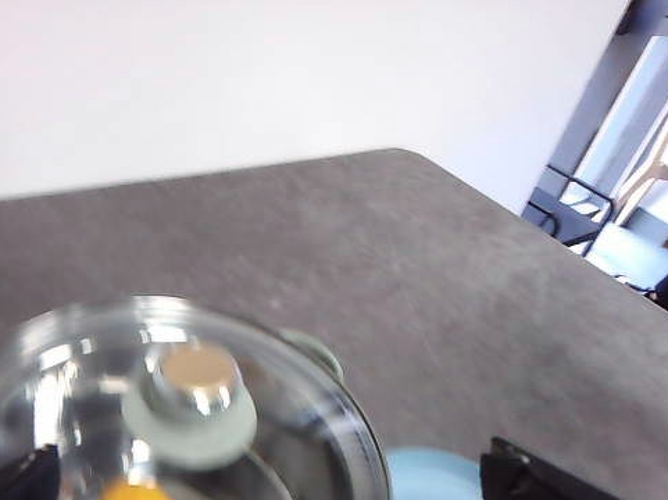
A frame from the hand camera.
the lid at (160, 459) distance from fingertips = 20.8cm
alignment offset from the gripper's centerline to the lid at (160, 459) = left 5.9cm; down 10.4cm
